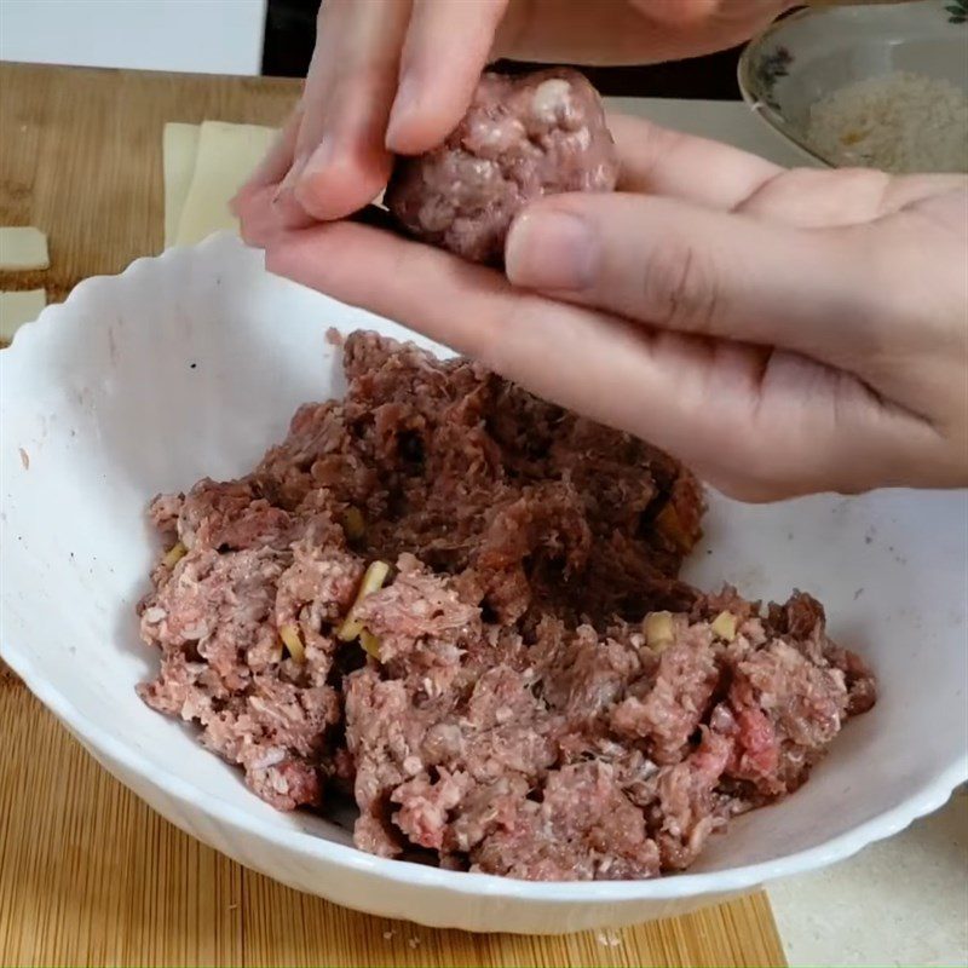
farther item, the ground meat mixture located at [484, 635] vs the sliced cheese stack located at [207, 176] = The sliced cheese stack.
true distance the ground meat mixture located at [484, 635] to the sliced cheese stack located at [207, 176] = 8.5 in.
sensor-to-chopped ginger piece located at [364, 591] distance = 13.0 in.
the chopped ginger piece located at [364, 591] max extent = 0.6 in.
